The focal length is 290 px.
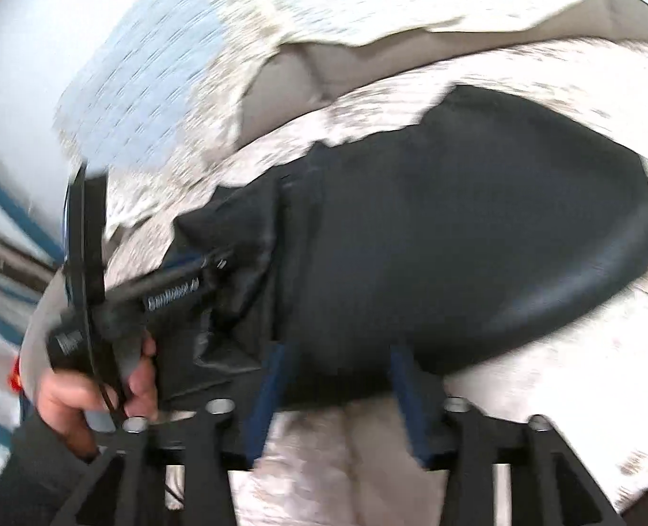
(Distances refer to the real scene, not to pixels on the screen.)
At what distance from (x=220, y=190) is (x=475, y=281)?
0.353m

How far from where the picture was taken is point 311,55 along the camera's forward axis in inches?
16.46

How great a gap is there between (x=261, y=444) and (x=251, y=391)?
21mm

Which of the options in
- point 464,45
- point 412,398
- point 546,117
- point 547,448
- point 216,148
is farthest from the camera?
point 216,148

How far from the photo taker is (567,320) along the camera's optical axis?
0.324 ft

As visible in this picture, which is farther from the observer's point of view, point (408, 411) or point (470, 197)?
point (470, 197)

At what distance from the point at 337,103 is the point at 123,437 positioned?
1.725 ft

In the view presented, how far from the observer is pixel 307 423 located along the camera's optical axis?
15.1 centimetres

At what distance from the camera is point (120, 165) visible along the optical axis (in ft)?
1.746

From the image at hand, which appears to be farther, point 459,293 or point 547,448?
point 459,293

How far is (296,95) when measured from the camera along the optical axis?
0.479m

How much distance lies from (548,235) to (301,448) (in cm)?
17.9

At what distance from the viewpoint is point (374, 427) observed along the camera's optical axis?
0.436 feet

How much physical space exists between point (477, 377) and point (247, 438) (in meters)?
0.108

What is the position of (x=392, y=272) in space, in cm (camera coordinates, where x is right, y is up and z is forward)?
(3.7, -0.5, 15.5)

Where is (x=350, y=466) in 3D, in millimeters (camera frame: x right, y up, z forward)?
(13, -107, 126)

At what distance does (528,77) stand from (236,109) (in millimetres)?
477

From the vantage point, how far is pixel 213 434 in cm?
6.3

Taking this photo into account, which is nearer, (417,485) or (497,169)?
(417,485)

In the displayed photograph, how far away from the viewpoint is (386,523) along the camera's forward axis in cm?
9.6

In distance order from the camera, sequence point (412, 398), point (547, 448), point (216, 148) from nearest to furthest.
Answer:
point (547, 448) < point (412, 398) < point (216, 148)

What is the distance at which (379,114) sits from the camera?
0.343m

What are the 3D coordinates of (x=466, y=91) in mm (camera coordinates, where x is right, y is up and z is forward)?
(130, 162, 213)
